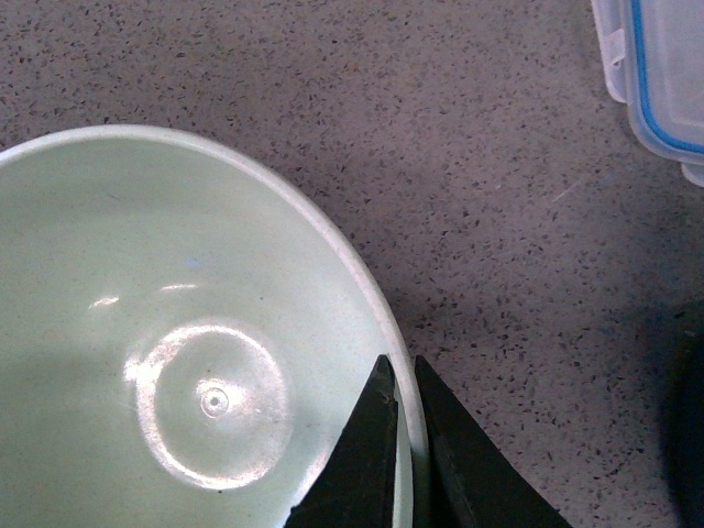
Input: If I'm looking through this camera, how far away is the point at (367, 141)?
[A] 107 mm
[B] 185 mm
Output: [B] 185 mm
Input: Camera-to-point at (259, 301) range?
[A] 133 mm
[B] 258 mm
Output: [A] 133 mm
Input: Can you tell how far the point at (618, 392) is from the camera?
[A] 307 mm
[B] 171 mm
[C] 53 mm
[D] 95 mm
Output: [B] 171 mm
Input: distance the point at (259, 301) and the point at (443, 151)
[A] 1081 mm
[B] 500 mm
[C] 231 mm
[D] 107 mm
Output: [D] 107 mm
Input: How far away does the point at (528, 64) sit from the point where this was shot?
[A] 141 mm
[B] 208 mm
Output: [B] 208 mm
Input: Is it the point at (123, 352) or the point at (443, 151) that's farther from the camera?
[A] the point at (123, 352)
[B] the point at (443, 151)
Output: [B] the point at (443, 151)
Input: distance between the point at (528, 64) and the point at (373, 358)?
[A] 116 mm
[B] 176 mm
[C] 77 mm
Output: [B] 176 mm
